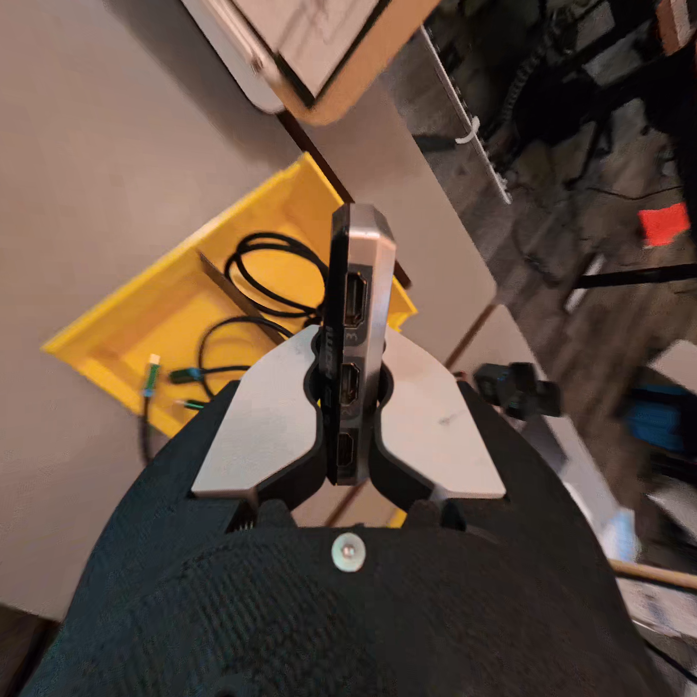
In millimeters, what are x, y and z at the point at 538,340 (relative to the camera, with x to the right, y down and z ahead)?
(1211, -52, 1863)

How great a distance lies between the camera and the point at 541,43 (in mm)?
1063

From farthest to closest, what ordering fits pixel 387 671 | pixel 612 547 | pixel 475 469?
1. pixel 612 547
2. pixel 475 469
3. pixel 387 671

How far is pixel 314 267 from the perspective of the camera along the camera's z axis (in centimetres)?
40.6

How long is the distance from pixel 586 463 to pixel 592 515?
0.188 meters

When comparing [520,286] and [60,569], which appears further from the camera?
[520,286]

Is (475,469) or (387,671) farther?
(475,469)

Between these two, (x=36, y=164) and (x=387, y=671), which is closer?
(x=387, y=671)

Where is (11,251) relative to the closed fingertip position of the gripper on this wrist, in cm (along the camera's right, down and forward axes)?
(-31.6, -8.2, 12.9)

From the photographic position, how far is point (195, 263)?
29.6cm

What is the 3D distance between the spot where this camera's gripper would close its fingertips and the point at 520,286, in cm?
191.7

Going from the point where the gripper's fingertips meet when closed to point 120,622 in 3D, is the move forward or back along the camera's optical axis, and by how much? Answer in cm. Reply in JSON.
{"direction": "back", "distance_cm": 10.2}

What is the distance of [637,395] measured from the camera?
2.474 m

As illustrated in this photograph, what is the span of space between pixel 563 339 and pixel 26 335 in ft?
8.083

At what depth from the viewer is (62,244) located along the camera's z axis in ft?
0.950

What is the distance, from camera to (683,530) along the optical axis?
294.6cm

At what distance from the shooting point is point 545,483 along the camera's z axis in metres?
0.065

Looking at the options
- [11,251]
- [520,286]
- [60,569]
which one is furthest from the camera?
[520,286]

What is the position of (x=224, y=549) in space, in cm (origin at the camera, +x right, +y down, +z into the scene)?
(-2.1, 3.5, 5.0)

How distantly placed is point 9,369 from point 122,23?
1.193ft

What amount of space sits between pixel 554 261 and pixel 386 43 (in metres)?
2.092

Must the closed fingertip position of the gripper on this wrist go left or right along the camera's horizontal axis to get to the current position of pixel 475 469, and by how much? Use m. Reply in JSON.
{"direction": "right", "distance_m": 0.029}

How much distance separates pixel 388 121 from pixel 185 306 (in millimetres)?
402

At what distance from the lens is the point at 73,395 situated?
301mm

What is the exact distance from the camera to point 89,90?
0.290 m

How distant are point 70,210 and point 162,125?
0.132m

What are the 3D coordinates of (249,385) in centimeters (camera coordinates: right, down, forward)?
(-3.1, 1.2, 9.2)
